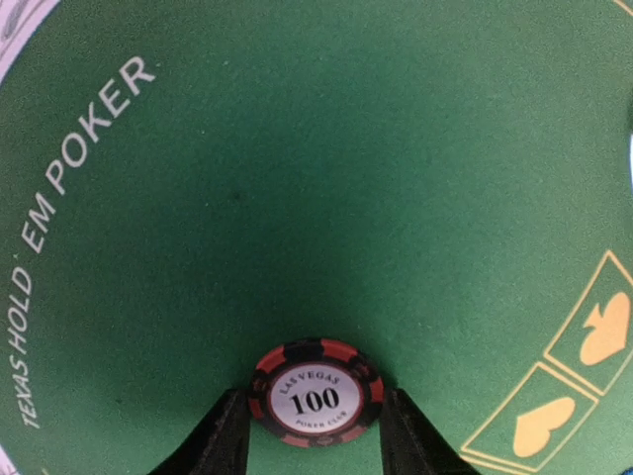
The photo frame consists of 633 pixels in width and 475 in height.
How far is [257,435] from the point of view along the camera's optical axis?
9.6 cm

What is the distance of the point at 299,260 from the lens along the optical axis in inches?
3.34

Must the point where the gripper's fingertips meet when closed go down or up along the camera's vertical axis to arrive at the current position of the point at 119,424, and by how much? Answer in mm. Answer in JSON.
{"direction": "down", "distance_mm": 19}

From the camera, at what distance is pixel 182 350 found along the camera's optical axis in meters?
0.09

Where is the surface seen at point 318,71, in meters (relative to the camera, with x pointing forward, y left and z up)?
(0.076, -0.001, 0.040)

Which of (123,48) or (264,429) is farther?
(264,429)

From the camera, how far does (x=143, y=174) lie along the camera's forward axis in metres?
0.08

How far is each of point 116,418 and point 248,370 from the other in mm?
61

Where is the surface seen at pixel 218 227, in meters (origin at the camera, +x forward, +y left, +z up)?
(0.083, 0.024, 0.002)

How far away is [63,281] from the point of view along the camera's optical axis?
0.09m

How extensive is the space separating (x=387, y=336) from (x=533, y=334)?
51 mm

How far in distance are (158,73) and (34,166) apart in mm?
52

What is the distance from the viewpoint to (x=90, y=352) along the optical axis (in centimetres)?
9.1

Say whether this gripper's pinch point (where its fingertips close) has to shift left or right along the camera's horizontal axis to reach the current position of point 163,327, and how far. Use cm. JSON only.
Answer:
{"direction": "left", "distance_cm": 4.4}

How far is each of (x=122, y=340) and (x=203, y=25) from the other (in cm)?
9.5

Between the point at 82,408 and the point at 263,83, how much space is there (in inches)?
5.14

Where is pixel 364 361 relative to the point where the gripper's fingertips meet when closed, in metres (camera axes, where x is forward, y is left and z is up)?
(-0.007, -0.013, 0.017)

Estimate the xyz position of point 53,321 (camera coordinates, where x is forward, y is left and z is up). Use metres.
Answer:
(0.090, 0.089, -0.030)

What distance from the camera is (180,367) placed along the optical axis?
0.300 ft

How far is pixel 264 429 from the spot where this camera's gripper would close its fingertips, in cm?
2.0

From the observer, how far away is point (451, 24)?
0.239ft

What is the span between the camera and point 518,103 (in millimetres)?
77
